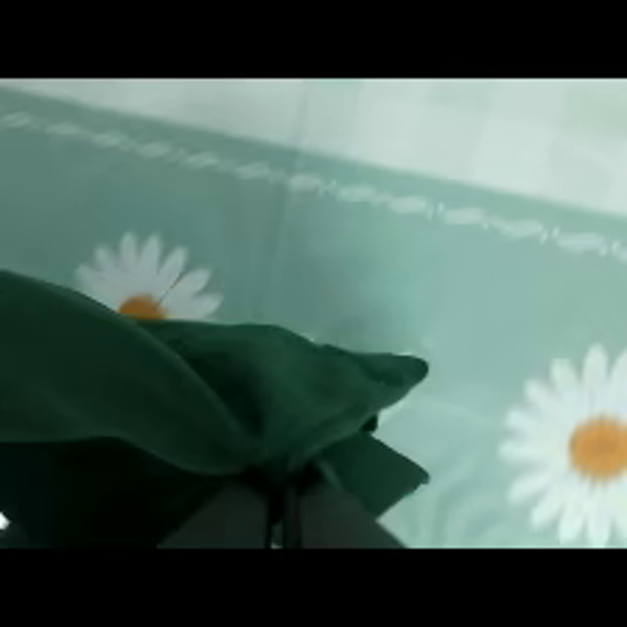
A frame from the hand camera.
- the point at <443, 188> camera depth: 401 millimeters
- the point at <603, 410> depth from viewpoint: 401 millimeters
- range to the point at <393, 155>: 405 millimeters
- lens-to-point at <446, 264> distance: 407 millimeters
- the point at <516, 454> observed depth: 416 millimeters
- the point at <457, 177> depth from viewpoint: 399 millimeters
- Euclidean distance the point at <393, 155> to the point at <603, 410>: 206 millimeters
